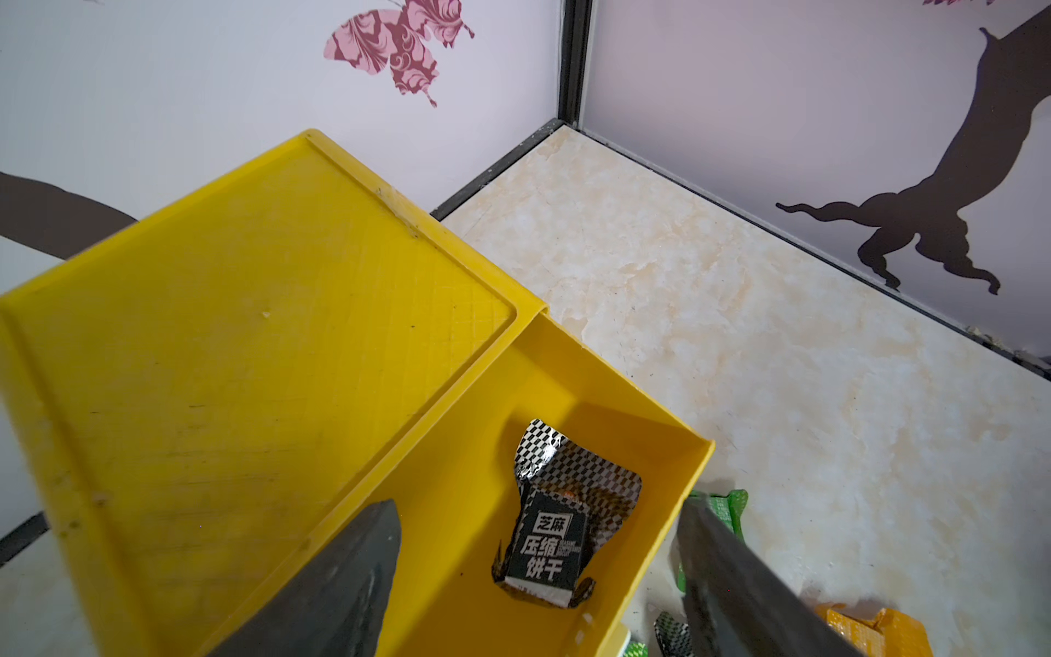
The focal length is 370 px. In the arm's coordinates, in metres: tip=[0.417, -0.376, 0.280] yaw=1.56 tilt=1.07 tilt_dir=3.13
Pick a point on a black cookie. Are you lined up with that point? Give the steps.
Black cookie: pixel (549, 546)
Spot straight below the gripper: (531, 548)
Gap right in the image ≈ 0.009 m
Gap up in the image ≈ 0.001 m
Image right, in the arm's axes = (cos(yaw), sin(yaw)) = (cos(1.56), sin(1.56)) = (0.011, 1.000)
Image up, in the arm's axes = (-sin(yaw), cos(yaw)) = (-1.000, 0.011)
Move = gap right · image right + gap up · image up = 0.009 · (0.011, 1.000) + 0.001 · (-1.000, 0.011) = (-0.001, 0.009) m
Goal = tip + move = (0.417, -0.376) + (-0.001, 0.009) = (0.416, -0.367) m
Length of the move = √((-0.001)² + 0.009²) = 0.009 m
Lined up (within 0.02 m)? 0.009 < 0.02, so yes
